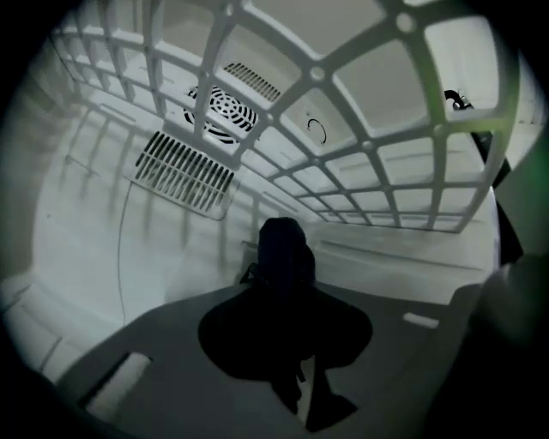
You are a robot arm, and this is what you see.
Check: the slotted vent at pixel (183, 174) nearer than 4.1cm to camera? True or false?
False.
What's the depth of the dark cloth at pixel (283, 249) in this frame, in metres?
0.099
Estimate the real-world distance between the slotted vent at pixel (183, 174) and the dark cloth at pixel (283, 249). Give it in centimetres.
10.8
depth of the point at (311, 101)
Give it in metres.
0.176
